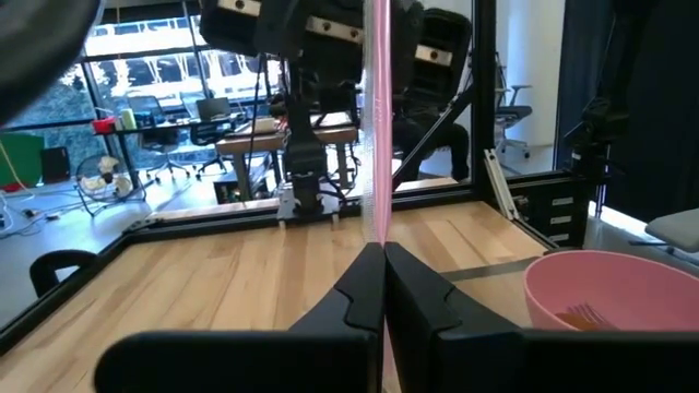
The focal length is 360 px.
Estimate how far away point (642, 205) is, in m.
2.254
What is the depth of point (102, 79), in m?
3.996
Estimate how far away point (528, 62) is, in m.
3.755
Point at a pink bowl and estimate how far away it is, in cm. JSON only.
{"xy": [641, 294], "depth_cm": 34.0}
